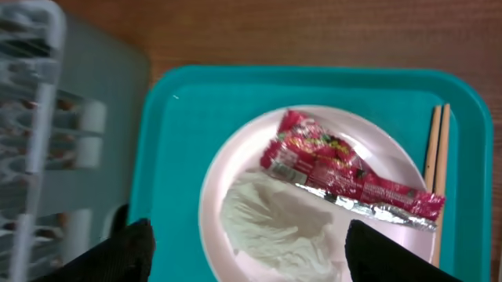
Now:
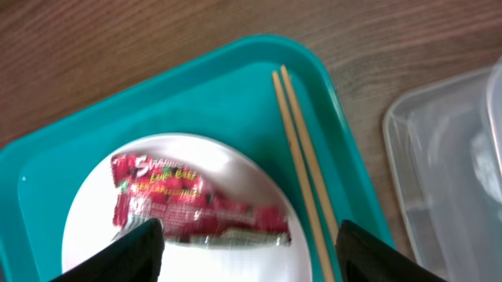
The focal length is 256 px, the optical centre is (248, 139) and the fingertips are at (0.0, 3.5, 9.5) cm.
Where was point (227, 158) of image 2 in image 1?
[380, 148]
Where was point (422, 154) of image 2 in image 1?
out of view
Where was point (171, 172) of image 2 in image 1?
[326, 141]
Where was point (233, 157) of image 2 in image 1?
[385, 149]
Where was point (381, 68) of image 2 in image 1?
out of view
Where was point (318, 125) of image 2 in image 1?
[456, 163]
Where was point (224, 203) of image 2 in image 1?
[381, 180]
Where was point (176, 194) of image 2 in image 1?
[329, 159]
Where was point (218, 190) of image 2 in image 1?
[366, 170]
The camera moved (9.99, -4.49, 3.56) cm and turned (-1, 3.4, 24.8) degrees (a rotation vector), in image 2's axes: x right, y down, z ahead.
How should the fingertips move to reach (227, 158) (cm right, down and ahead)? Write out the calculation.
Match in image 1: (380, 148)
Lens distortion: small
Without the rotation = (380, 148) rotated by (1, -3.4, -24.8) degrees = (353, 92)
Disparity in x = 353 - 227 = 126 px
Pixels from centre = 353 - 248 = 105 px
Depth = (focal length * move right - pixels from centre * move ahead) / disparity = (256 * 9.99 - 105 * 3.56) / 126 = (2557.44 - 373.8) / 126 = 2183.64 / 126 = 17.3 cm
Right of the camera = (x - centre x) * depth / focal length = (227 - 248) * 17.3 / 256 = -1.4 cm
Down from the camera = (y - centre y) * depth / focal length = (158 - 139) * 17.3 / 256 = 1.3 cm
From the fingertips = (right, down, depth) - fingertips = (-1.4, 1.3, 17.3) - (0.0, 3.5, 9.5) = (-1.4, -2.2, 7.8) cm
Between the fingers? no
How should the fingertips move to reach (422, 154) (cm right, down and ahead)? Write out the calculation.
Match in image 1: out of view, so can't triangulate
Depth by eye: about 16.2 cm
Right of the camera = (x - centre x) * depth / focal length = (422 - 248) * 16.2 / 256 = 11.0 cm
Down from the camera = (y - centre y) * depth / focal length = (154 - 139) * 16.2 / 256 = 0.9 cm
From the fingertips = (right, down, depth) - fingertips = (11.0, 0.9, 16.2) - (0.0, 3.5, 9.5) = (11.0, -2.6, 6.7) cm
Between the fingers? no
